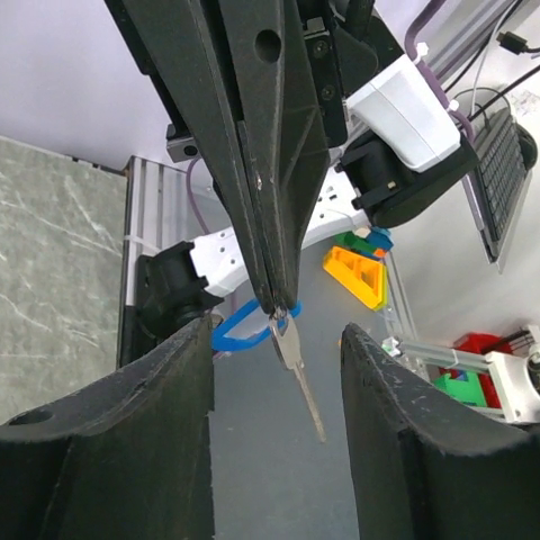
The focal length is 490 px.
How long is the yellow block at 354,270, as best you can tell?
A: 2.3 inches
B: 3.5 inches
C: 1.5 inches
D: 5.4 inches
D
What's the camera's distance to the yellow block at 354,270?
A: 18.7 inches
B: 36.3 inches
C: 9.6 inches
D: 4.9 inches
B
